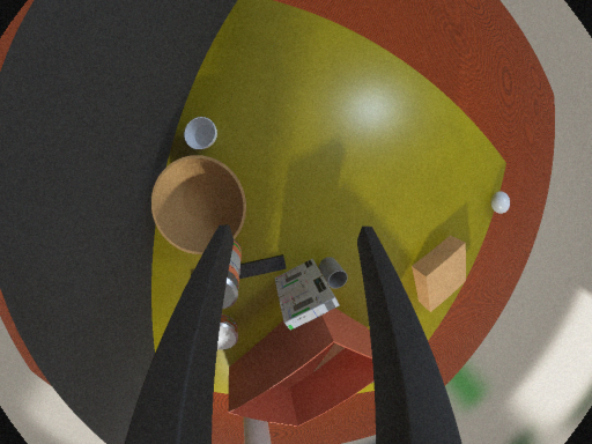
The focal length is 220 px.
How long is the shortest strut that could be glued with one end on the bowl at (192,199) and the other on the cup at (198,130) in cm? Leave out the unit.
2
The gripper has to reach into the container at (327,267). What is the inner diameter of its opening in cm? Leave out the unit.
3
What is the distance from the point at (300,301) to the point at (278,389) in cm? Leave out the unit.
40
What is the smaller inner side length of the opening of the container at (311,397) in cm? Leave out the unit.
21
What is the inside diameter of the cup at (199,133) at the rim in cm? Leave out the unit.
4
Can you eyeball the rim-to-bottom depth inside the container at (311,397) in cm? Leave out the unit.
14
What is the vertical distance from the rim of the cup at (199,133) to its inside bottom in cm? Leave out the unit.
4
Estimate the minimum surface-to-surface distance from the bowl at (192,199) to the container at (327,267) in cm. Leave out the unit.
17
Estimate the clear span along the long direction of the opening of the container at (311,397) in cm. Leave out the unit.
30
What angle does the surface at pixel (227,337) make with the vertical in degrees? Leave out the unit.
89
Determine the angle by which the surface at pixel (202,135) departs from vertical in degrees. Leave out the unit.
89
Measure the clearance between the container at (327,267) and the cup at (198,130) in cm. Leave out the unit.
28
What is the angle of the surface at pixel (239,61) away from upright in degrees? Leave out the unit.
90
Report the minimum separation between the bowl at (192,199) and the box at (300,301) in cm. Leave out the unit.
12
